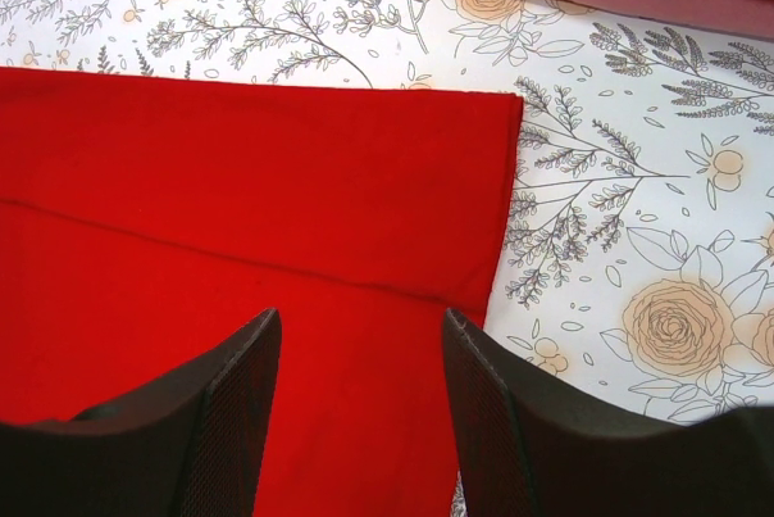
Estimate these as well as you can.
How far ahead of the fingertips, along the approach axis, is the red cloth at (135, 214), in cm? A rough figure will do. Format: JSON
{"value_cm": 12}
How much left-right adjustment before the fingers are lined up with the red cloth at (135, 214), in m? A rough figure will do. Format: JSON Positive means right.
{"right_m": -0.13}
